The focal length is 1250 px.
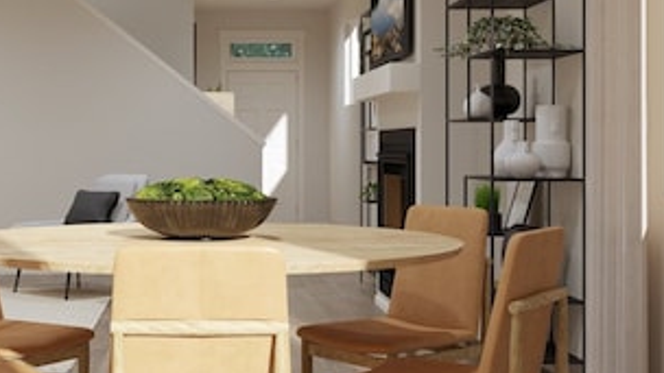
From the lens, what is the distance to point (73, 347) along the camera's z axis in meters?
3.60

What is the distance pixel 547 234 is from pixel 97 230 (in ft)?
4.84

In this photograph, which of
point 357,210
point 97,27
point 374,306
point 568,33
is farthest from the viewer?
point 357,210

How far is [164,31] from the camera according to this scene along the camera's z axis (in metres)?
11.4

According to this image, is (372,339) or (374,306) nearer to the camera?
(372,339)

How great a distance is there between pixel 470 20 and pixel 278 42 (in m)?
8.68

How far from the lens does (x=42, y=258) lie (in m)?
2.82

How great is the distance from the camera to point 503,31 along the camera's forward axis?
529 centimetres

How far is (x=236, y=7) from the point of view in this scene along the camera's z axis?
1481cm

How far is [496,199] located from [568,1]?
0.91 metres

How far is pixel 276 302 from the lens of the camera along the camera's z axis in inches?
100

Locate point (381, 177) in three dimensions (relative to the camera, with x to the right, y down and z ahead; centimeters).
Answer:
(32, -6, 827)

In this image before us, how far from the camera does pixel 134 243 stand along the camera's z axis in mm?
3257

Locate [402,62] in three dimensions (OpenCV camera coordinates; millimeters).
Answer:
(388, -690, 7040)

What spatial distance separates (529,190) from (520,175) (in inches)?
22.3

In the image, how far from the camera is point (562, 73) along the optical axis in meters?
5.55

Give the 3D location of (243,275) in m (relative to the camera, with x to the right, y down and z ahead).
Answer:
(-0.18, 0.18, 2.52)

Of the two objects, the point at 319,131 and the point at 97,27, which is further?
the point at 319,131

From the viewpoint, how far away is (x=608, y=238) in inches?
174

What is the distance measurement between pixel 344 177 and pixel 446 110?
298 inches

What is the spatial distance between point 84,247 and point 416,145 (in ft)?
12.7

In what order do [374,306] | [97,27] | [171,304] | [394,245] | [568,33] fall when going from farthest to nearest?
[97,27]
[374,306]
[568,33]
[394,245]
[171,304]

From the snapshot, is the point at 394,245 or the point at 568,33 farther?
the point at 568,33
